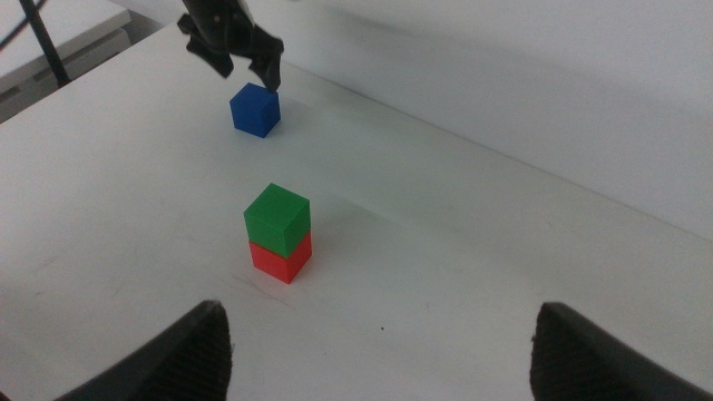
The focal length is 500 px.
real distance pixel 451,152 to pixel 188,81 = 43 centimetres
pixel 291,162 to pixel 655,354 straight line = 50 centimetres
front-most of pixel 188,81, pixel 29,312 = Pixel 29,312
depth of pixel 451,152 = 74 centimetres
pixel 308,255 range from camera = 60 centimetres
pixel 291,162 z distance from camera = 71 centimetres
